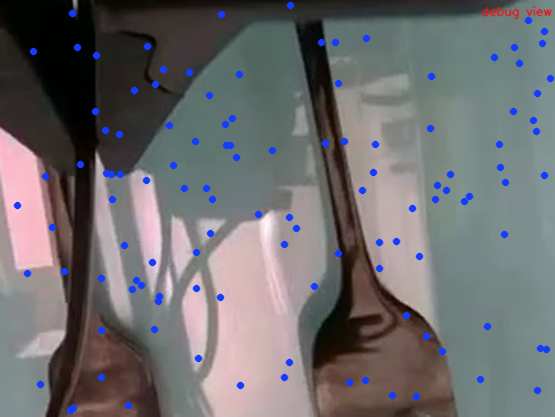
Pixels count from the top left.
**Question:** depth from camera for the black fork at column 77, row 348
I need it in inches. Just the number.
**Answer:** 5.0

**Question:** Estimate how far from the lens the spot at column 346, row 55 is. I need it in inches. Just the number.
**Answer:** 5.2

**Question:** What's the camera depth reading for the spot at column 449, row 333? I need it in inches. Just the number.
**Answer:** 5.4

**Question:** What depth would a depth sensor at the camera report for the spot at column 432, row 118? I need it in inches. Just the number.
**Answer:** 5.3

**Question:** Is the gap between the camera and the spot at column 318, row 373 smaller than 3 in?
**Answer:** no

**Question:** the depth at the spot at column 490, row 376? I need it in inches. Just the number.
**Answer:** 5.5

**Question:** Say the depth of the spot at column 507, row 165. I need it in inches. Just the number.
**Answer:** 5.3

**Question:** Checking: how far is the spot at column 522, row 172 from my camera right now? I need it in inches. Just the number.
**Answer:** 5.3

